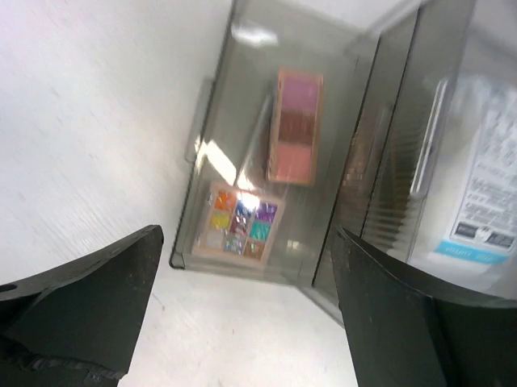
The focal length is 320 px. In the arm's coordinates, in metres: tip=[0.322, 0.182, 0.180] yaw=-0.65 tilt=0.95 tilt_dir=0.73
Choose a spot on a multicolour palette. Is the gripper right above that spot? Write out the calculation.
Multicolour palette: at (239, 226)
Where the gripper would land: (209, 222)
Offset right in the picture: about 0.027 m
Offset up in the picture: about -0.004 m
Picture right, in the arm's axes = (cos(yaw), sin(yaw)) = (cos(-0.65), sin(-0.65)) = (0.796, -0.605)
Picture up, in the arm's axes = (-sin(yaw), cos(yaw)) = (0.605, 0.796)
Move = offset right * picture right + offset up * picture up = 0.027 * (0.796, -0.605) + (-0.004) * (0.605, 0.796) = (0.019, -0.020) m
New position = tip + move = (0.322, 0.182) + (0.019, -0.020) = (0.341, 0.162) m
Distance to move = sqrt(0.019^2 + (-0.020)^2) = 0.028 m
Lined up (within 0.02 m)? 0.028 >= 0.02, so no
